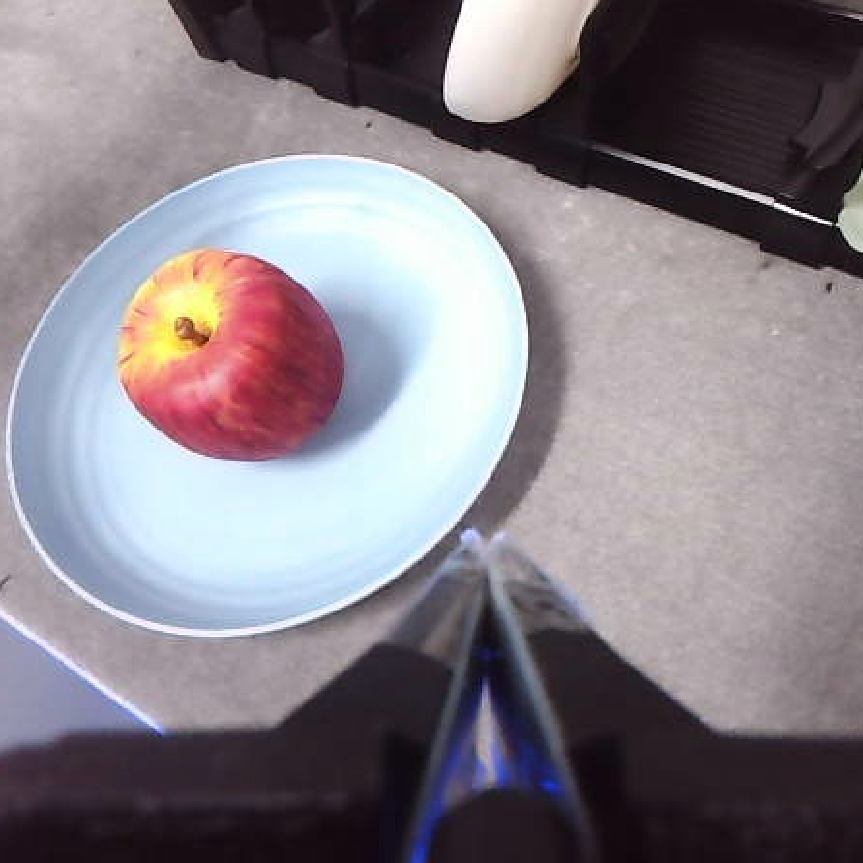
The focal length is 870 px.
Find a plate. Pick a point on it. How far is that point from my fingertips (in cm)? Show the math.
Where the fingertips would meet: pixel (486, 564), depth ~ 13.4 cm
Plate: pixel (413, 360), depth ~ 34.0 cm
Ahead = object depth - fingertip depth = 34.0 - 13.4 = 20.6 cm
Right of the fingertips ~ -2.9 cm
Down from the fingertips ~ -4.0 cm
Distance = sqrt(ahead**2 + right**2 + down**2) = sqrt(20.6**2 + (-2.9)**2 + (-4.0)**2) = 21.2 cm
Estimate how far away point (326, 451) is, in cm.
32.7
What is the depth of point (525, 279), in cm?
35.5
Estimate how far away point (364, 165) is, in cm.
36.1
